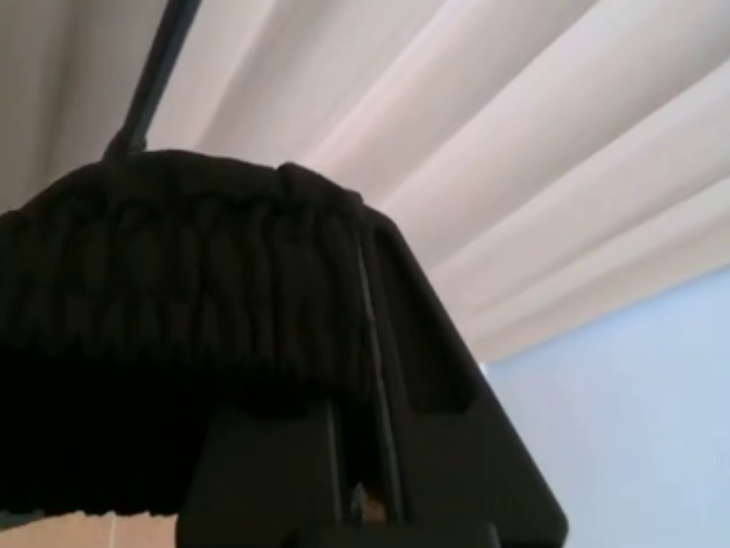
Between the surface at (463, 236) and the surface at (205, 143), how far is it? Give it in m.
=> 0.467 m
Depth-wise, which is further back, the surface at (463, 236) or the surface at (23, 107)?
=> the surface at (463, 236)
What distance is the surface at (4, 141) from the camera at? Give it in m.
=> 0.768 m
